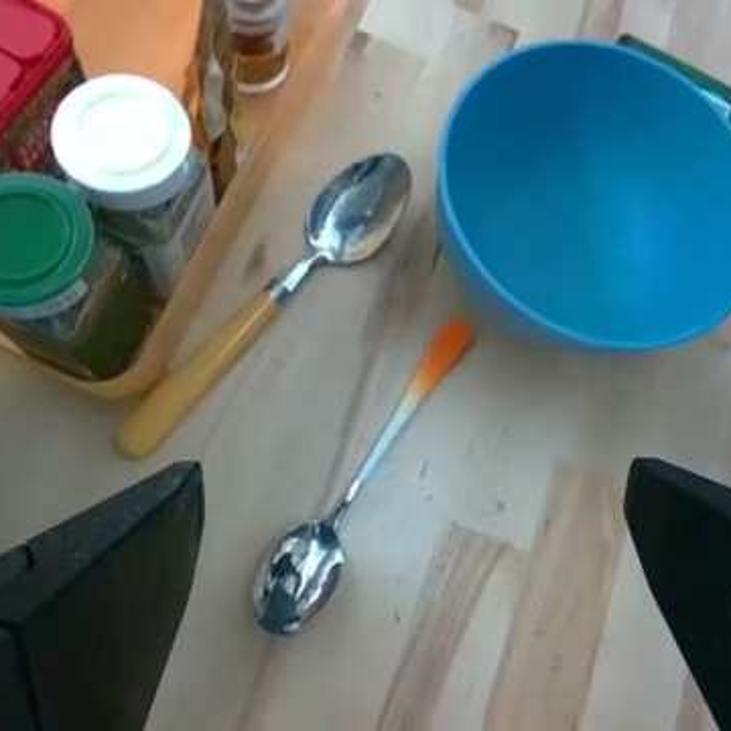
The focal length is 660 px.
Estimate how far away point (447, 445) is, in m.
0.314
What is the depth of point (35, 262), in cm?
19.8
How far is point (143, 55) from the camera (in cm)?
34.3
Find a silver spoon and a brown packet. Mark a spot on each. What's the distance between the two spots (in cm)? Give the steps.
Silver spoon: pixel (358, 210), depth ≈ 32.2 cm
Brown packet: pixel (210, 90), depth ≈ 25.6 cm
Gap in the image plane ≈ 6.6 cm
Depth gap = 32.2 − 25.6 = 6.6 cm
Total distance = √(gap in the image plane² + depth gap²) = √(6.6² + 6.6²) = 9.3 cm
